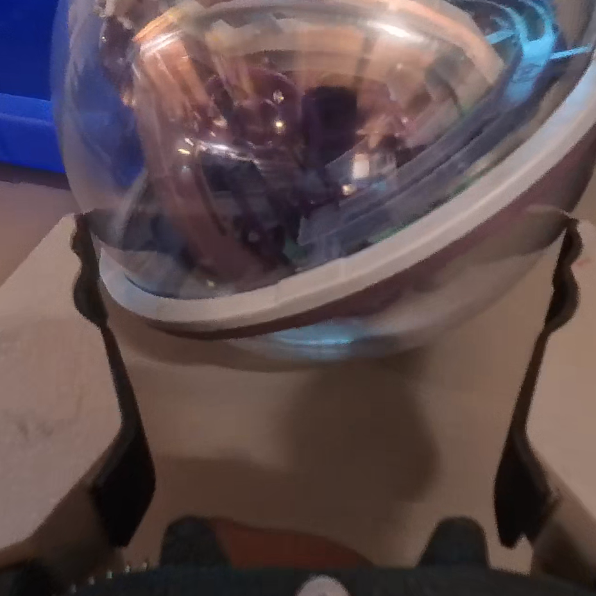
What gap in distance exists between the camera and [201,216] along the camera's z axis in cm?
10.6

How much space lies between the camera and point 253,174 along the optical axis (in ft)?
0.337

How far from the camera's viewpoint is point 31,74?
1.071 feet

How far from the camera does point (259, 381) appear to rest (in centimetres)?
19.9

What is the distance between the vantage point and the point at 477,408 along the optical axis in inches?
7.36

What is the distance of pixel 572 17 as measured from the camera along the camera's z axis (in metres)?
0.100
